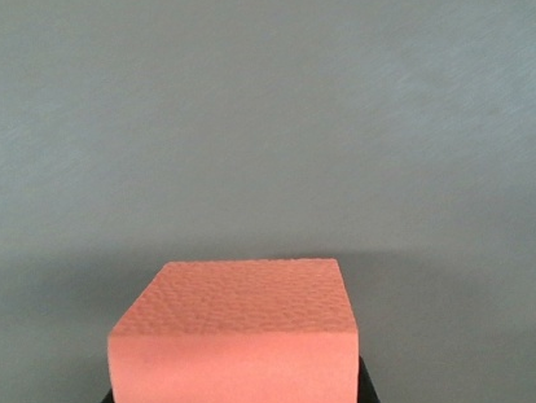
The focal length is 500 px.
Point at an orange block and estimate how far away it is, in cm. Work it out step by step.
Position in the image: (232, 356)
Opposite edges: (111, 380), (356, 380)
Size in pixels = 356 - 111 = 245 px
Actual size ≈ 5.6 cm
Distance = focal length · actual size / size in pixels = 500 · 5.6 / 245 = 11.4 cm
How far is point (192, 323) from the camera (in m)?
0.118
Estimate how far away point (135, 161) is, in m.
0.226
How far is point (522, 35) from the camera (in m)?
0.210
